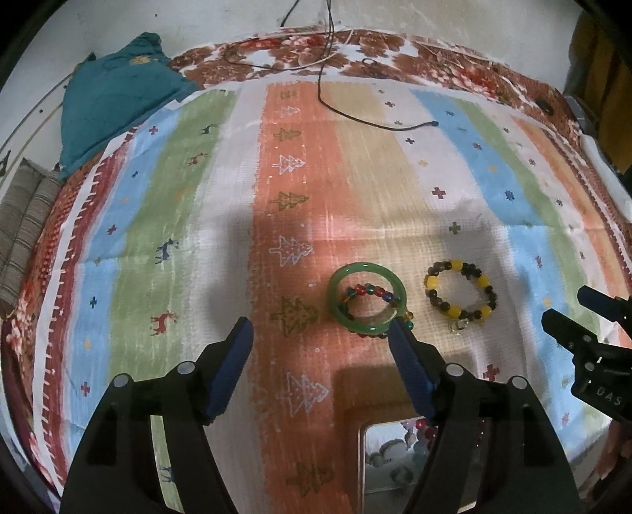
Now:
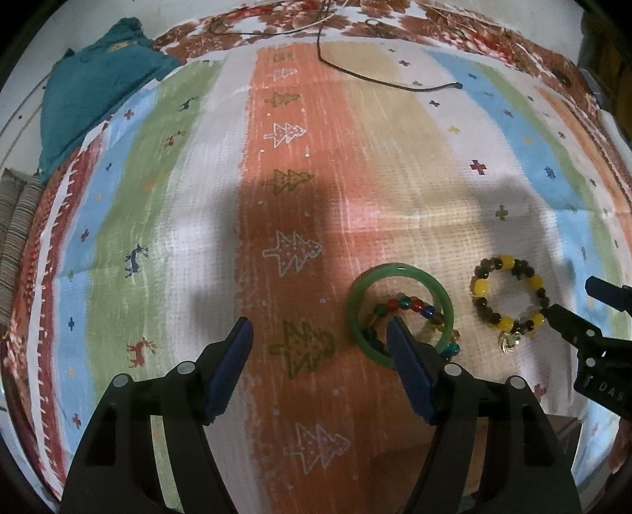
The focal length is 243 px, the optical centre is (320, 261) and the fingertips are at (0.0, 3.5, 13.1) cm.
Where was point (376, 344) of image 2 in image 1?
[348, 316]
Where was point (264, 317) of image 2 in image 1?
[268, 294]
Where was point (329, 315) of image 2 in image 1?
[315, 294]
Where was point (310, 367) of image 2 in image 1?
[299, 330]
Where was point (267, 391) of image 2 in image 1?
[267, 346]
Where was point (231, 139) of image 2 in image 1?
[246, 165]
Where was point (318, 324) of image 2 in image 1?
[306, 300]
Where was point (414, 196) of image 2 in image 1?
[382, 215]
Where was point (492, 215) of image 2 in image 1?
[446, 230]
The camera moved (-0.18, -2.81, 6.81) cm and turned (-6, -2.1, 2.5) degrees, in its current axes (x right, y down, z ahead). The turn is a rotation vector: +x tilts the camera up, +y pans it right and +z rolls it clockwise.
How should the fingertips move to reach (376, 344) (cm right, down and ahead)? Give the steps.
Same point in image 1: (348, 316)
Lens distortion: small
Without the rotation = (348, 316) rotated by (6, 2.1, -2.5) degrees = (358, 289)
Parallax in y = 289 − 344 = -55 px
Pixels from centre = 289 − 261 = 28 px
Depth = (focal length × move down − pixels from centre × move ahead) ÷ parallax = (243 × (-2.81) − 28 × 6.81) ÷ (-55) = (-682.83 − 190.68) ÷ (-55) = -873.51 ÷ (-55) = 15.9 cm
Right of the camera ≈ 3.9 cm
Down from the camera ≈ 5.8 cm
From the fingertips = (right, down, depth) − fingertips = (3.9, 5.8, 15.9) − (0.0, 3.5, 13.1) = (3.9, 2.3, 2.8) cm
Would the fingertips close on that exact spot? no
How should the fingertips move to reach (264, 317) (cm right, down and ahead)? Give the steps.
Same point in image 1: (268, 294)
Lens distortion: small
Without the rotation = (268, 294) rotated by (6, 2.1, -2.5) degrees = (279, 270)
Parallax in y = 270 − 317 = -47 px
Pixels from centre = 270 − 261 = 9 px
Depth = (focal length × move down − pixels from centre × move ahead) ÷ parallax = (243 × (-2.81) − 9 × 6.81) ÷ (-47) = (-682.83 − 61.29) ÷ (-47) = -744.12 ÷ (-47) = 15.8 cm
Right of the camera ≈ -3.8 cm
Down from the camera ≈ 3.8 cm
From the fingertips = (right, down, depth) − fingertips = (-3.8, 3.8, 15.8) − (0.0, 3.5, 13.1) = (-3.8, 0.3, 2.7) cm
Would the fingertips close on that exact spot? no
